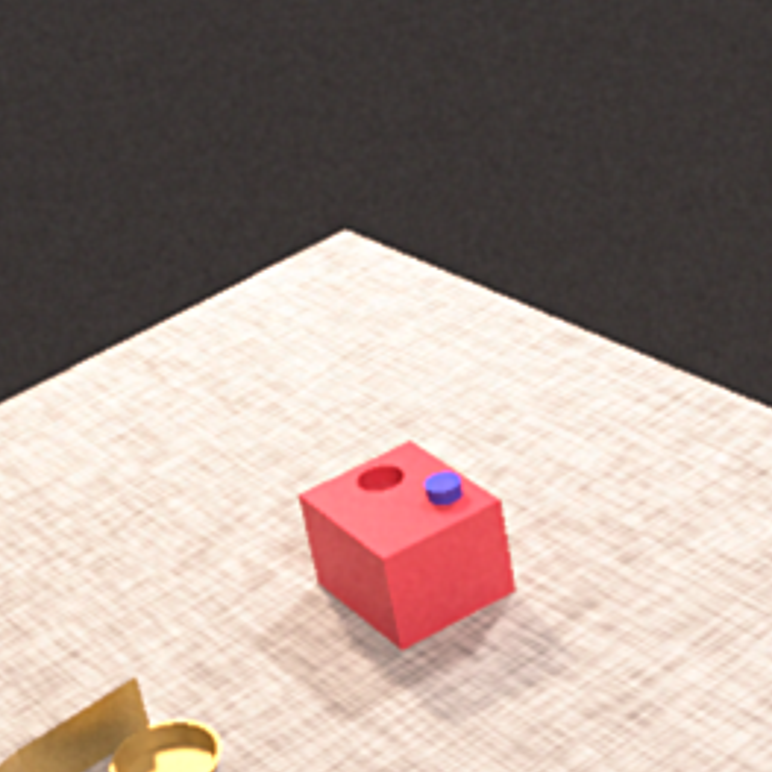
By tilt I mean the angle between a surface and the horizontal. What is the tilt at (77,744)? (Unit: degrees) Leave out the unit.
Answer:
90
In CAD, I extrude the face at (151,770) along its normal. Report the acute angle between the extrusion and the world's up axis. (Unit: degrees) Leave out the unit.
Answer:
1
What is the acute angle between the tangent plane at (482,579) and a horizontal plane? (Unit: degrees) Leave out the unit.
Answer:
90
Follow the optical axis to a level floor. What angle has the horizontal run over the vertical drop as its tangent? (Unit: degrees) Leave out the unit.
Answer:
60
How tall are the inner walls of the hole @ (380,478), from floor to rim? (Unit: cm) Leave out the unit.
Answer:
1
